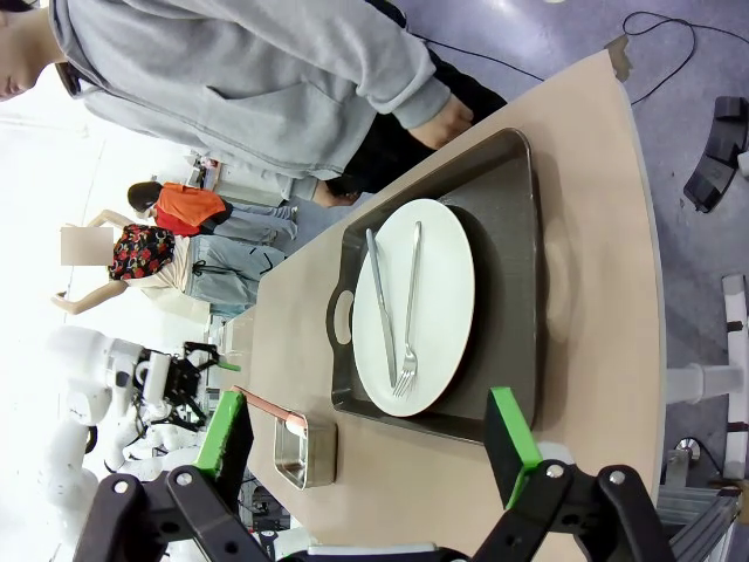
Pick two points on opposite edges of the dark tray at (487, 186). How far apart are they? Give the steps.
Real span: about 29.7 cm
Edge pixels: (435, 170), (435, 433)
Apparent span = 433 - 170 = 263 px
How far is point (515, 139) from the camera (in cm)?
38.0
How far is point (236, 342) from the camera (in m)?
2.39
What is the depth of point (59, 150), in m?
3.74
